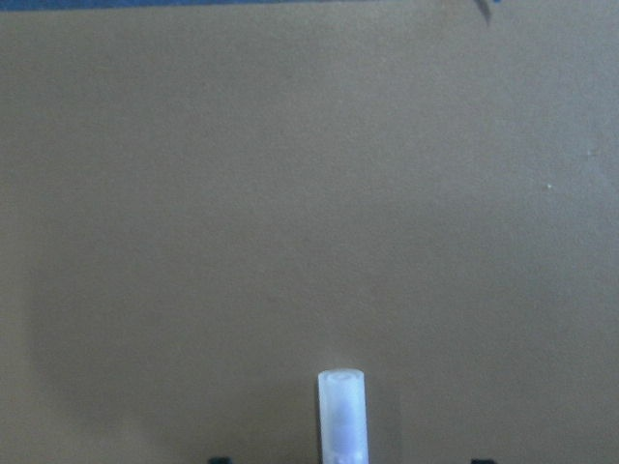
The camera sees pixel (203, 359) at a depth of 16.0 centimetres.
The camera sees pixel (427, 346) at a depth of 16.1 centimetres.
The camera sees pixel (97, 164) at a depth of 16.1 centimetres.
